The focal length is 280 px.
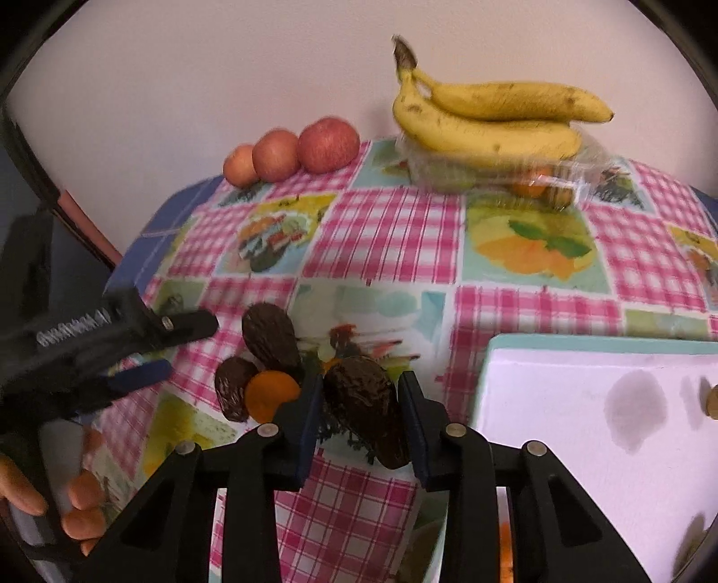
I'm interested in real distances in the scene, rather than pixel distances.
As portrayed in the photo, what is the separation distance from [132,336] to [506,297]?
0.200 m

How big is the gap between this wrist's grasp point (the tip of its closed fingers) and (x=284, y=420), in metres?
0.053

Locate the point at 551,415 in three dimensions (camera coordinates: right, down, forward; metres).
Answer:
(0.105, 0.058, 0.113)

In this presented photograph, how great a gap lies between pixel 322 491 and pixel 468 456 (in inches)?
4.43

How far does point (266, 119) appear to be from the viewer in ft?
1.153

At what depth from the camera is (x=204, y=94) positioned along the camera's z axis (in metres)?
0.316

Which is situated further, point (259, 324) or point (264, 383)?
point (259, 324)

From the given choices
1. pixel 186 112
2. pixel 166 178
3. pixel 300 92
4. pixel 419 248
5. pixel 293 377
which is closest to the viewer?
pixel 293 377

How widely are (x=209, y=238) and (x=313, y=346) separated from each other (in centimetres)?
24.1

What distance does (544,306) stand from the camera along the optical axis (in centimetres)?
14.4

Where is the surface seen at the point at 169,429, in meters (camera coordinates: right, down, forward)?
(-0.169, 0.109, 0.187)

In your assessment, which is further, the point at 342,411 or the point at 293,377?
the point at 293,377

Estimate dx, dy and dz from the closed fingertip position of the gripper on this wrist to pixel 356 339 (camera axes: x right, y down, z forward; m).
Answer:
(-0.001, -0.016, 0.052)

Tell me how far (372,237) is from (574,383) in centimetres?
18.2

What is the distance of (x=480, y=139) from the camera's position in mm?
162

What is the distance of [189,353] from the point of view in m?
0.227

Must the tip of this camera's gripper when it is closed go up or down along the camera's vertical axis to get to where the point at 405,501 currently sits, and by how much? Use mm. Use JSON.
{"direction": "down", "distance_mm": 68}

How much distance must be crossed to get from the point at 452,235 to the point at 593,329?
12.5 cm

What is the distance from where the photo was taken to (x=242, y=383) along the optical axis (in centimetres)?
16.0

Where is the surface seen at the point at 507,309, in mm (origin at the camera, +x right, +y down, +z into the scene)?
(93, 1, 153)

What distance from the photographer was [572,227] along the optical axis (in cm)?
16.7

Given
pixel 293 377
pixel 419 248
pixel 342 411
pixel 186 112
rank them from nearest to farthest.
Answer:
1. pixel 342 411
2. pixel 293 377
3. pixel 419 248
4. pixel 186 112

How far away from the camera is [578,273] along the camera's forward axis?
14.5 cm

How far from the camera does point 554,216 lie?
0.588ft

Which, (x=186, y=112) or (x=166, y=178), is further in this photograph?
(x=166, y=178)

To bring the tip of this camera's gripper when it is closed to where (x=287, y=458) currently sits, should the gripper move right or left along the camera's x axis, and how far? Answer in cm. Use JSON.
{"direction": "left", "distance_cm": 2.0}

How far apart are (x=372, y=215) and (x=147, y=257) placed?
43.5 centimetres
